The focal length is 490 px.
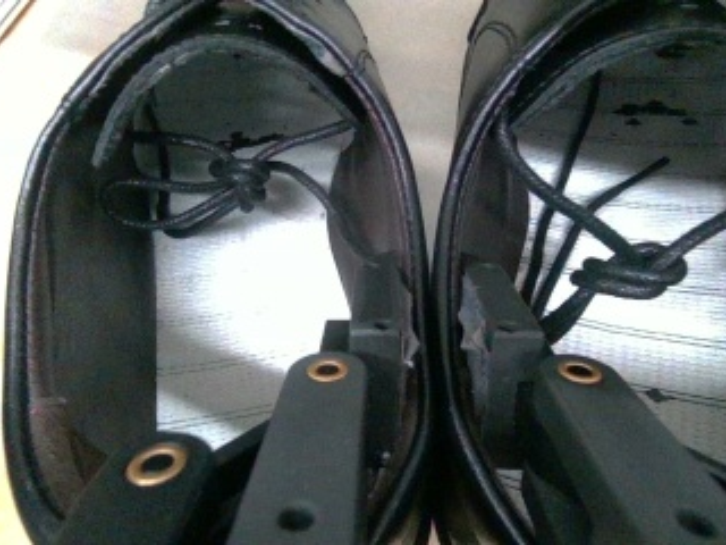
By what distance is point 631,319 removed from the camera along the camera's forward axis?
0.178 m

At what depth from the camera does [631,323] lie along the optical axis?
0.178 meters

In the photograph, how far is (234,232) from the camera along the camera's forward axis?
0.712ft

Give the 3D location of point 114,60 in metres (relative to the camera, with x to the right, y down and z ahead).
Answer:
(-0.070, -0.060, 0.141)

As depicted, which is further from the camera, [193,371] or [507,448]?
[193,371]

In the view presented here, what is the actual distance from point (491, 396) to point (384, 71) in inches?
7.93

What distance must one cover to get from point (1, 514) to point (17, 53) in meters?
0.255

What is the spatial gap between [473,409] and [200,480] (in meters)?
0.046

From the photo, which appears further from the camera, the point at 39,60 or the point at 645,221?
the point at 39,60

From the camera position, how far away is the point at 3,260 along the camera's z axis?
9.62 inches

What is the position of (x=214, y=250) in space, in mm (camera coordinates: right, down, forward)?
(-65, -9, 217)

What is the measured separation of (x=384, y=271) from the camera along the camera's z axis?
10.5cm

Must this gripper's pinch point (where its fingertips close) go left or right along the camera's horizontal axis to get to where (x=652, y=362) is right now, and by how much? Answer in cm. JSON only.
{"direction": "right", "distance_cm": 9.2}

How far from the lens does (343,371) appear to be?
0.074 meters

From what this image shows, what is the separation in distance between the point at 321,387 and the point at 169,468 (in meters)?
0.022

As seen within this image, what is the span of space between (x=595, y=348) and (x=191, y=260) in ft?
0.549

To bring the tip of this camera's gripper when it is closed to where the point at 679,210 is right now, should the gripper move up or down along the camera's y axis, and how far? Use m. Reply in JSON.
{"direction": "up", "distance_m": 0.030}

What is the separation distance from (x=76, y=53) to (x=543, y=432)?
327mm

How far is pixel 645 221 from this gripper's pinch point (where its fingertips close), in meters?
0.121

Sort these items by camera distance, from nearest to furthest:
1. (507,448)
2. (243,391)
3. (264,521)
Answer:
1. (264,521)
2. (507,448)
3. (243,391)

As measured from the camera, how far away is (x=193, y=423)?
19.7 cm

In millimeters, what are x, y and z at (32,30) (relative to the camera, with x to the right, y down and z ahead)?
(-200, -147, 302)

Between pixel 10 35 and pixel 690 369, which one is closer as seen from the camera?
pixel 690 369

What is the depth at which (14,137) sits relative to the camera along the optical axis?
0.273m

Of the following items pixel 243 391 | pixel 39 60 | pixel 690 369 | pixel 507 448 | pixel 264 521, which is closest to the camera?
pixel 264 521

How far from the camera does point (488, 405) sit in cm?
7.9

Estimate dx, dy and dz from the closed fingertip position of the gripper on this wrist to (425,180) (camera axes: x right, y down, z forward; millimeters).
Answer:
(16, -47, 104)
